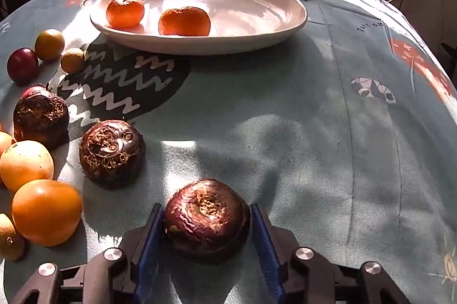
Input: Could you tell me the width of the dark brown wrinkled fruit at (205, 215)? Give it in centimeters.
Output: Roughly 4.2 centimeters
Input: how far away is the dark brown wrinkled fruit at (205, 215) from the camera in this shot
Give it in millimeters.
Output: Roughly 106 millimeters
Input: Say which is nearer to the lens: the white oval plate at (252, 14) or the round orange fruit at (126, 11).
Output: The round orange fruit
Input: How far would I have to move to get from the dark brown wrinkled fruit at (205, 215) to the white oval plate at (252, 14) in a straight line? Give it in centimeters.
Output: Roughly 26.2 centimeters
